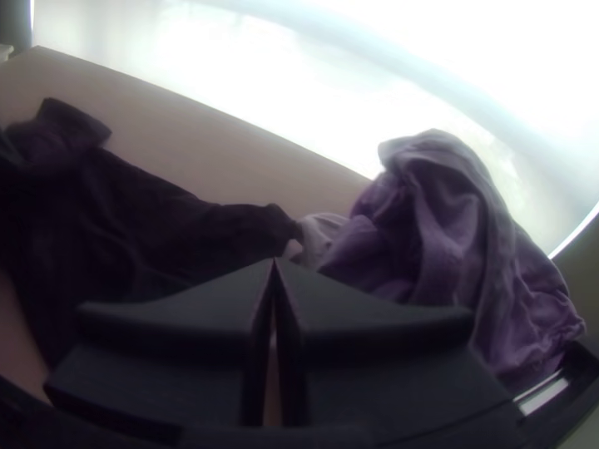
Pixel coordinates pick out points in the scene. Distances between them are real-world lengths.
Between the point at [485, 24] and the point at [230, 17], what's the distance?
18.9 in
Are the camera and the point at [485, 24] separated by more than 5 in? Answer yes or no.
yes
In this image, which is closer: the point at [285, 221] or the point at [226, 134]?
the point at [285, 221]
